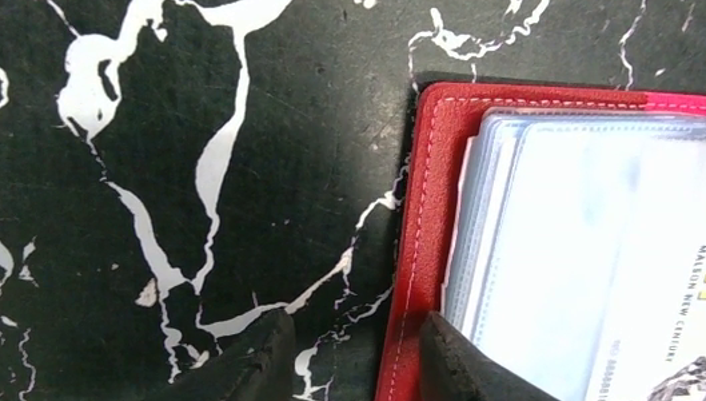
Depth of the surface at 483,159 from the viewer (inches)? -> about 5.1in
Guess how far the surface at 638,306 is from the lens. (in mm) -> about 150mm
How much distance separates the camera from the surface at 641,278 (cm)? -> about 14.6cm
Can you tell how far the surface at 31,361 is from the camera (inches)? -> about 5.5in
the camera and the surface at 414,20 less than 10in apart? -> yes
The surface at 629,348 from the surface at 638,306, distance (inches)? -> about 0.6in
